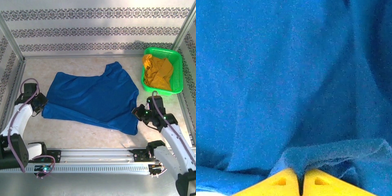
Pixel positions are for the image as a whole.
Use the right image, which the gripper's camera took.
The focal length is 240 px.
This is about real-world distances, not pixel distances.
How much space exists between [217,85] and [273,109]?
0.297 feet

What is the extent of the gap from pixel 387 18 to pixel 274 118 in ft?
0.446

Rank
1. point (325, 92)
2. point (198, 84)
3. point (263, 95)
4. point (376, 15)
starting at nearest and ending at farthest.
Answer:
point (376, 15) < point (325, 92) < point (263, 95) < point (198, 84)

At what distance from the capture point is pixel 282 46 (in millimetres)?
216

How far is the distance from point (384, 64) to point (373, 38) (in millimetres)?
20

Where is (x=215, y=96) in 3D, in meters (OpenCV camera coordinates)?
(-0.095, -0.002, 0.296)

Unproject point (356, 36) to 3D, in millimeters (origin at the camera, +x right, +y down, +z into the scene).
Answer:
(43, -42, 167)

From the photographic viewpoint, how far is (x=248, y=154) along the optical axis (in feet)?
0.900

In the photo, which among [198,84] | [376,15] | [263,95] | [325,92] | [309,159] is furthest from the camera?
[198,84]

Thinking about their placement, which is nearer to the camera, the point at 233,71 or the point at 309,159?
the point at 309,159

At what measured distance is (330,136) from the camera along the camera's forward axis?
0.204 metres

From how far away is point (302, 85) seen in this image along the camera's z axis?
212 mm

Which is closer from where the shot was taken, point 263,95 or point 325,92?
point 325,92

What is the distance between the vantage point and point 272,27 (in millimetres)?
220

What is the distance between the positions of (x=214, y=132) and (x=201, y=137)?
36 mm

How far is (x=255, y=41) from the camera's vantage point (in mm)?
237

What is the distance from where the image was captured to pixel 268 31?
8.85 inches

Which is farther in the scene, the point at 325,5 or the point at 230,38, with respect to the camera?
the point at 230,38

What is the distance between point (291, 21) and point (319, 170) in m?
0.146

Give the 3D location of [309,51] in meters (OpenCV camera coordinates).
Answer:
(0.012, -0.038, 0.200)

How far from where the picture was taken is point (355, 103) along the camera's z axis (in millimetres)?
183

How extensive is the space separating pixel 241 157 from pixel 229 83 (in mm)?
86

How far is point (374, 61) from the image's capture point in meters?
0.166
